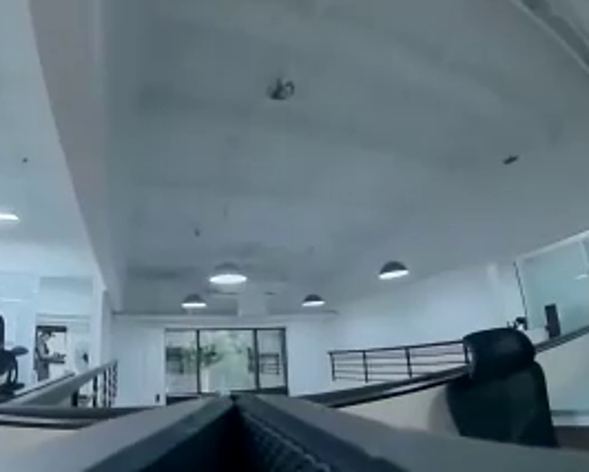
### Please tell me the depth of the surface at column 424, row 202 as seen from the camera. I need it in feet.
About 18.1ft

### What's the depth of the surface at column 18, row 27 in this frame in feet?
About 5.9ft

### How far back from the lens is the surface at column 494, row 52 in feet?
About 9.3ft

### Distance from camera: which is greater, the surface at column 364, row 54 or the surface at column 435, row 207?
The surface at column 435, row 207

### For this image, determine the depth of the surface at column 368, row 236. I need it in feet.
About 20.7ft

